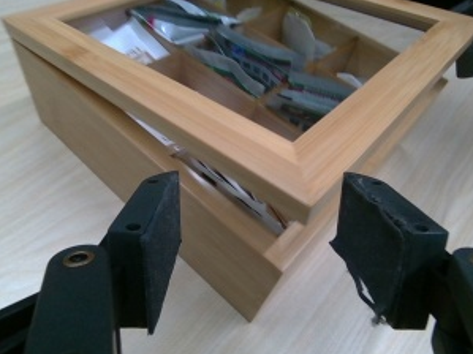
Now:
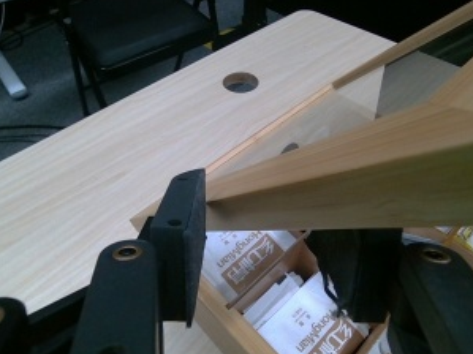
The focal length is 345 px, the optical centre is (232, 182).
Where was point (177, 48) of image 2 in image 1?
out of view
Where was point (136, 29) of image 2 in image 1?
out of view
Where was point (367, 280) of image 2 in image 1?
on the gripper
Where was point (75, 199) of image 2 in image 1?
out of view
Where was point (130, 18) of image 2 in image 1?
out of view
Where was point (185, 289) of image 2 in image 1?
on the gripper
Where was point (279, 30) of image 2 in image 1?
out of view
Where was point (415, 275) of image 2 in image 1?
on the gripper
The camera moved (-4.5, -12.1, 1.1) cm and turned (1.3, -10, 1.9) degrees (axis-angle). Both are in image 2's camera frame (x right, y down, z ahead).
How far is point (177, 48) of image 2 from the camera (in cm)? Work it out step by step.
Same point in image 1: out of view, so can't triangulate
Depth ≈ 102.5 cm
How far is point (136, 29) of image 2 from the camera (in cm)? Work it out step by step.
Same point in image 1: out of view, so can't triangulate
Depth ≈ 101.3 cm
